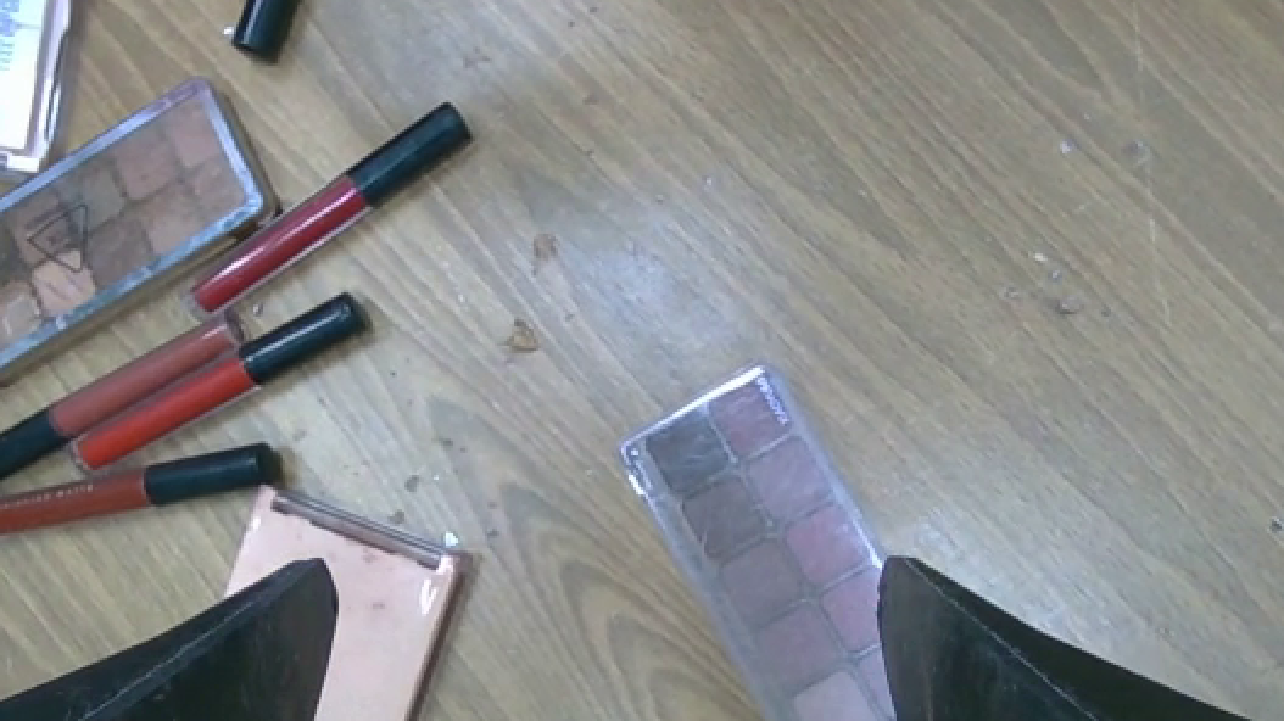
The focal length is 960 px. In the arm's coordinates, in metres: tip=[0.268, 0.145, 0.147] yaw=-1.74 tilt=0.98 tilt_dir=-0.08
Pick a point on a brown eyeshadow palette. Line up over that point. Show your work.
Brown eyeshadow palette: pixel (154, 196)
Where the gripper would land: (676, 570)
Offset right in the picture: about -0.163 m
Offset up in the picture: about 0.118 m
Picture right, in the arm's axes = (cos(yaw), sin(yaw)) = (cos(-1.74), sin(-1.74)) = (-0.168, -0.986)
Picture up, in the arm's axes = (-sin(yaw), cos(yaw)) = (0.986, -0.168)
Move = offset right * picture right + offset up * picture up = -0.163 * (-0.168, -0.986) + 0.118 * (0.986, -0.168) = (0.144, 0.141) m
Target = tip + move = (0.268, 0.145) + (0.144, 0.141) = (0.412, 0.286) m
Length of the move = sqrt(0.144^2 + 0.141^2) = 0.202 m
Lined up before the move (within 0.02 m)? 0.202 >= 0.02, so no
